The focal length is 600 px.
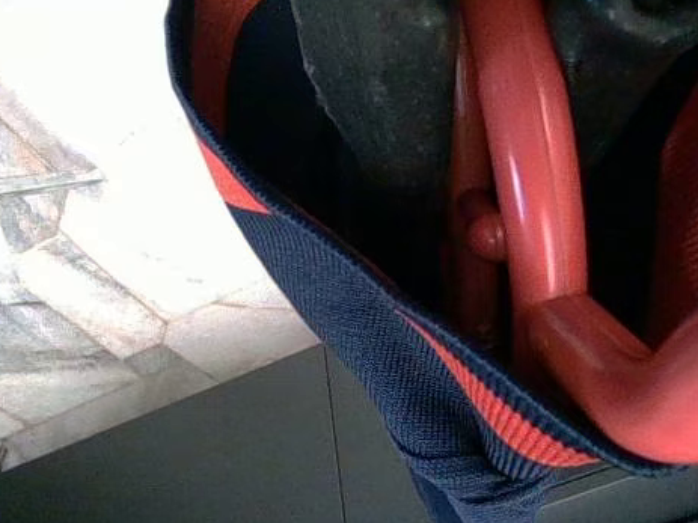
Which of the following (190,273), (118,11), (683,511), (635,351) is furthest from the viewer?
(190,273)

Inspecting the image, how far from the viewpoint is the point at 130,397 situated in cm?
128.8

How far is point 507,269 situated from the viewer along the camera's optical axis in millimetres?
68

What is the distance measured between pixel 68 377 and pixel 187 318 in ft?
0.98

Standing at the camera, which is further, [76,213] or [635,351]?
[76,213]

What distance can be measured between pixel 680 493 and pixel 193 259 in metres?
0.81

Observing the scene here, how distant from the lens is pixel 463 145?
64 millimetres

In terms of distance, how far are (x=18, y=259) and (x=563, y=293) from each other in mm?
1131

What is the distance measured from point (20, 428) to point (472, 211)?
1.49 metres

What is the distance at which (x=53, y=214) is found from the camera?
0.98 m

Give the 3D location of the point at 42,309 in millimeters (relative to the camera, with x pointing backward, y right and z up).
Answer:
(-1111, -550, -88)

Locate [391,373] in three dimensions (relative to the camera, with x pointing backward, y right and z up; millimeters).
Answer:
(-87, 6, -16)

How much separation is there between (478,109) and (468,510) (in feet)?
0.21

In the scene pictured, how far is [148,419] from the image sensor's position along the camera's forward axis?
0.93m

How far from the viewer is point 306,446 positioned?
0.77m

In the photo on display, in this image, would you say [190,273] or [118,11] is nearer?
[118,11]

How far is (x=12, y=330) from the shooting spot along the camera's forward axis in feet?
3.73

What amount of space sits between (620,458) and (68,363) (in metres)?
1.29

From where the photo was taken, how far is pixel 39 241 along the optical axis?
101.4 centimetres

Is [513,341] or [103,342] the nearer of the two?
[513,341]

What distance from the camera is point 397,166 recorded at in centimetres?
6.8

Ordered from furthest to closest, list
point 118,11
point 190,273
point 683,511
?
point 190,273
point 118,11
point 683,511

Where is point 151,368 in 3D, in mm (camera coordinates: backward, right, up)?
(-1237, -400, -219)
